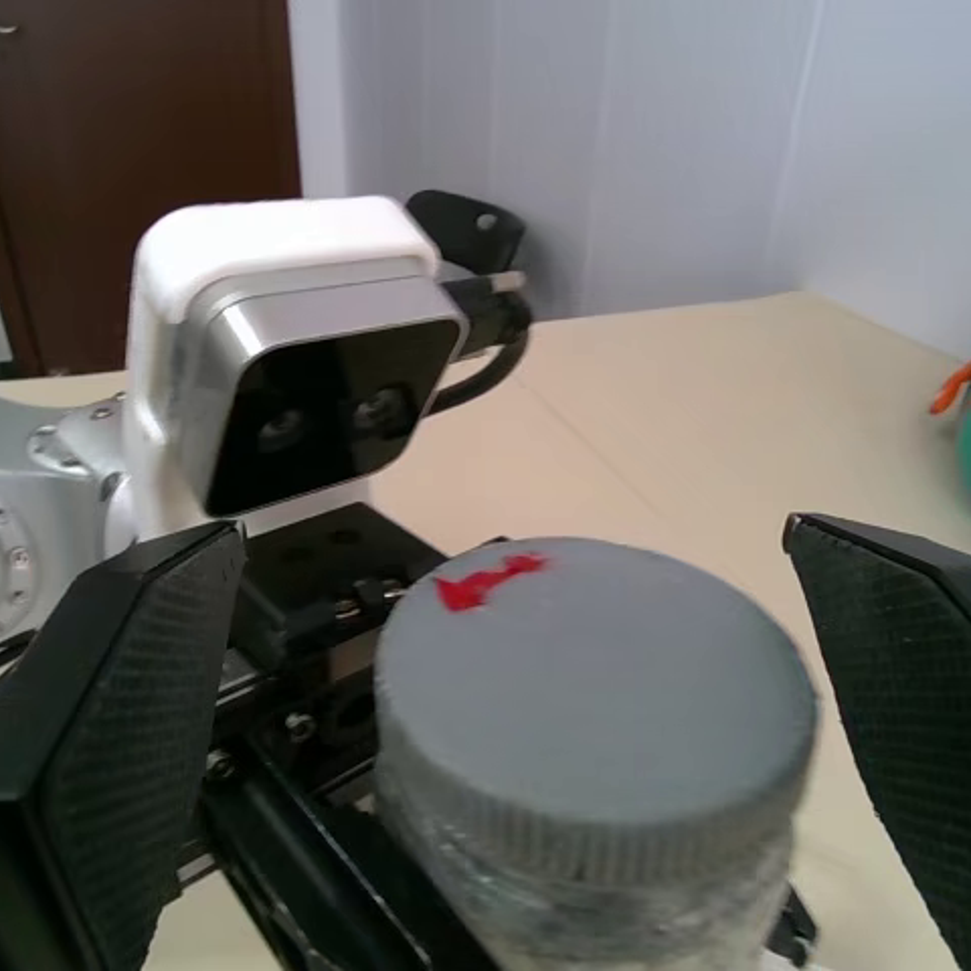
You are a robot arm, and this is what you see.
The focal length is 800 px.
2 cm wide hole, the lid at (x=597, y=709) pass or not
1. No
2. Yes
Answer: 1.
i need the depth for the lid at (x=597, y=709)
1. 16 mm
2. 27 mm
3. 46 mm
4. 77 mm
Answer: 4.
